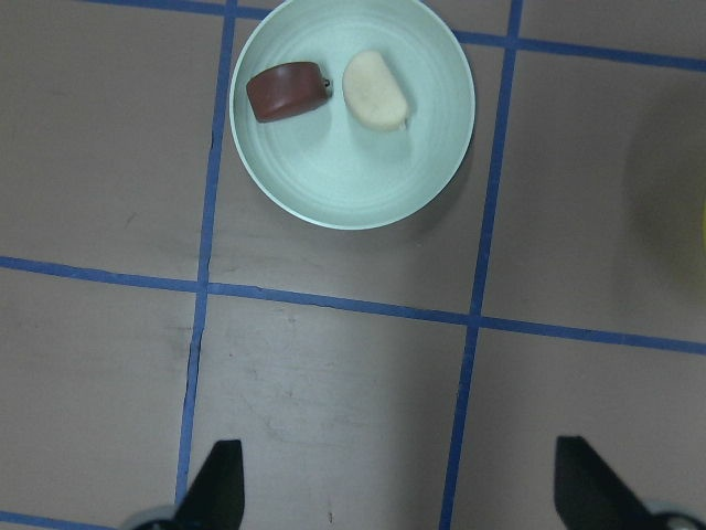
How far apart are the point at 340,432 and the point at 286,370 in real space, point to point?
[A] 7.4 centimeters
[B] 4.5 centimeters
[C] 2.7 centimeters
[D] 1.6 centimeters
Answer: [A] 7.4 centimeters
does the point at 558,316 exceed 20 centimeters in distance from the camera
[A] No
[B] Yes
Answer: [B] Yes
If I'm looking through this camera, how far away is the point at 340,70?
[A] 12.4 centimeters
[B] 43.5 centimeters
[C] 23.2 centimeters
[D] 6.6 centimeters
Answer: [B] 43.5 centimeters
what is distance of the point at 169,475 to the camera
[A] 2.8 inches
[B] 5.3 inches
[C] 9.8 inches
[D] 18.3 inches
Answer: [D] 18.3 inches
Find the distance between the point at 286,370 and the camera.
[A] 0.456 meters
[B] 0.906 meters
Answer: [A] 0.456 meters
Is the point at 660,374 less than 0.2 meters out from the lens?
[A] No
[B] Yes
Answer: [A] No
